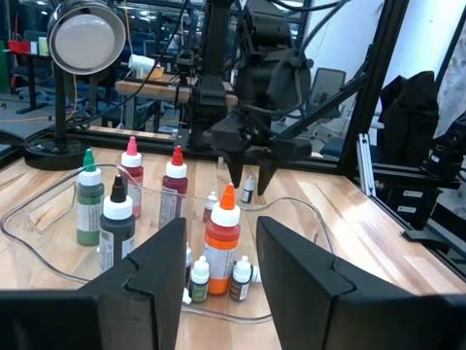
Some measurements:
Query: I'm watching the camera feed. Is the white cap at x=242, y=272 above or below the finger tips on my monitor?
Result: below
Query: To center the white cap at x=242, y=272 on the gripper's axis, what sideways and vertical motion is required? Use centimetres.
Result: 3.7 centimetres right, 14.8 centimetres down
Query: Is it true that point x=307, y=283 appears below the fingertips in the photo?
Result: yes
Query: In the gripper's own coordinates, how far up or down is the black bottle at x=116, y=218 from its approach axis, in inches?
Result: 2.6 inches down
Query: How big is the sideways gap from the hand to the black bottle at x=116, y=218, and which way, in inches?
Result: 3.0 inches left
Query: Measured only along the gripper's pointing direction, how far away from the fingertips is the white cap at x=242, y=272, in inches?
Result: 7.0 inches
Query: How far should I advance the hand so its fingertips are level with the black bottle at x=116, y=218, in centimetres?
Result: 13.8 centimetres
